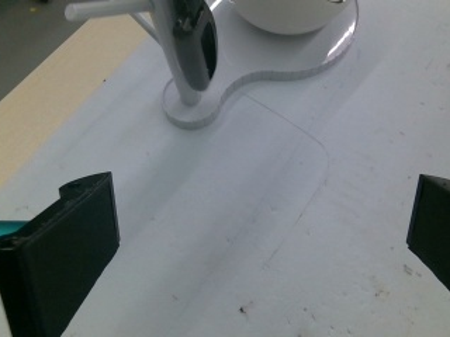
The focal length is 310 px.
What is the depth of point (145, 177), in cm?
28.4
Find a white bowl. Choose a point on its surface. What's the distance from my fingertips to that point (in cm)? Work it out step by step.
Where the fingertips would meet: at (258, 188), depth ≈ 11.4 cm
White bowl: at (284, 17), depth ≈ 26.7 cm
Ahead = object depth − fingertip depth = 26.7 − 11.4 = 15.3 cm
Right of the fingertips ≈ 3.7 cm
Down from the fingertips ≈ -14.1 cm
Total distance = √(ahead² + right² + down²) = √(15.3² + 3.7² + (-14.1)²) = 21.1 cm
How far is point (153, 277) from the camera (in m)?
0.26
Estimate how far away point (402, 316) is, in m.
0.25
